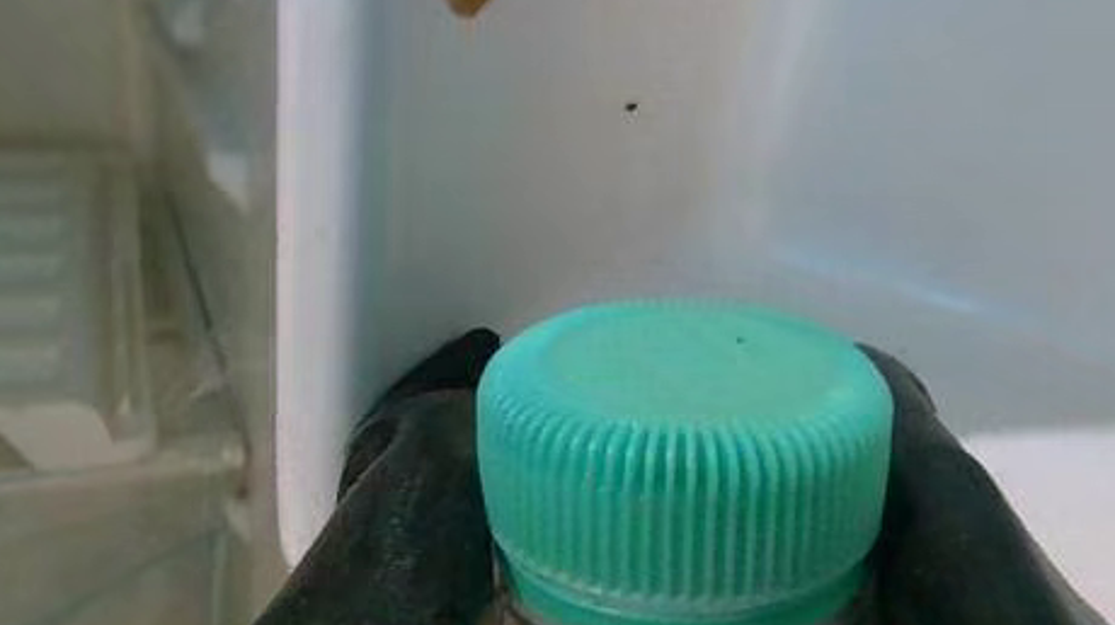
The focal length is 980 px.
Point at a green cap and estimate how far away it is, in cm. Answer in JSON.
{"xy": [687, 454], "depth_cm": 6.2}
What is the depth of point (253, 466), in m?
0.302
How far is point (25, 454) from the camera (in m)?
0.283
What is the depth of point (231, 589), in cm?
33.0
